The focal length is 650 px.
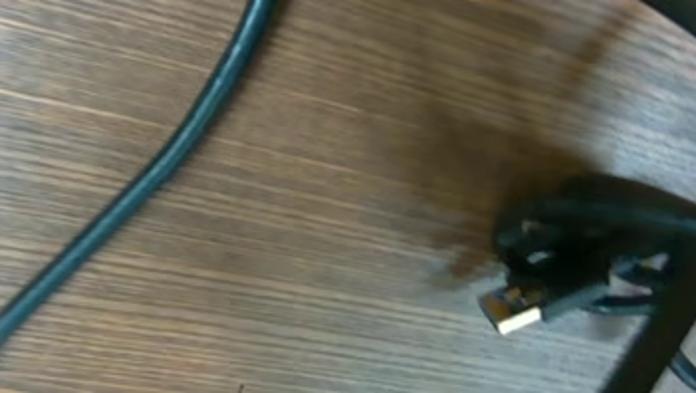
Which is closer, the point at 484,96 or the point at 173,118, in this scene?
the point at 173,118

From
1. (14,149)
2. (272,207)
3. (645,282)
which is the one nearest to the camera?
(14,149)

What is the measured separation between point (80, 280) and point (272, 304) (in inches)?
1.94

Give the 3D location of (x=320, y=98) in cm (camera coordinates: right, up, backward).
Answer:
(-0.7, 2.3, -15.6)

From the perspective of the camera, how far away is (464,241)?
17.9 cm

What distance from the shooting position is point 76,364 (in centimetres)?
15.8

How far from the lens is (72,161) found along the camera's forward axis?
0.473 feet

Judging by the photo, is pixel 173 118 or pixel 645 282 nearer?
pixel 173 118

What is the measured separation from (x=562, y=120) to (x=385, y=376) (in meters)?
0.086

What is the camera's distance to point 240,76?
0.149m

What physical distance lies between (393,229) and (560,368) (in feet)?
0.250

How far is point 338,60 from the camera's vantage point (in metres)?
0.155

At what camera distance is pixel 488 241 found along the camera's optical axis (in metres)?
0.182

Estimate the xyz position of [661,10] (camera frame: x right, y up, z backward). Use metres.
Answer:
(0.080, 0.047, -0.173)

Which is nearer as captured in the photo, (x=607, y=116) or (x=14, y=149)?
(x=14, y=149)

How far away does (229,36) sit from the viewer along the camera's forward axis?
146 mm

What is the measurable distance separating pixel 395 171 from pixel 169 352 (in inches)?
2.97

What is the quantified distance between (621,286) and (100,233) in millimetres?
148

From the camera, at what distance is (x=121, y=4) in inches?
5.43

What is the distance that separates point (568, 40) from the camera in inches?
6.72

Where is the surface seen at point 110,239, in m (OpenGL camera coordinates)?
(-0.058, -0.010, -0.151)

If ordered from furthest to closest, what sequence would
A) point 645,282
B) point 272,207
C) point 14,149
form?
point 645,282
point 272,207
point 14,149

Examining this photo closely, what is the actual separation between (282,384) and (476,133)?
86 mm
